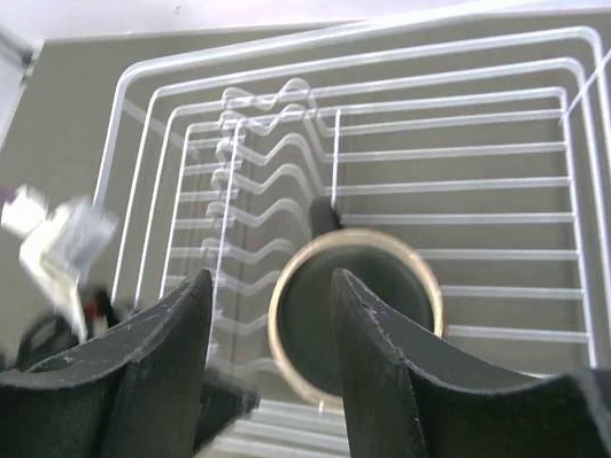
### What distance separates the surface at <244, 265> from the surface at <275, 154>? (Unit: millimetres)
120 millimetres

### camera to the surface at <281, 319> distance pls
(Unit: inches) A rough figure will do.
11 inches

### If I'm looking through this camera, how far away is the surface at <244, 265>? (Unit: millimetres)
444 millimetres

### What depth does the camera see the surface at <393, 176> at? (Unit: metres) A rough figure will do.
0.42 metres

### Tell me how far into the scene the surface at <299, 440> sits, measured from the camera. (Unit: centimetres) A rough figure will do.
39 centimetres

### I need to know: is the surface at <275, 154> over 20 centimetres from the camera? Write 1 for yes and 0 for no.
1

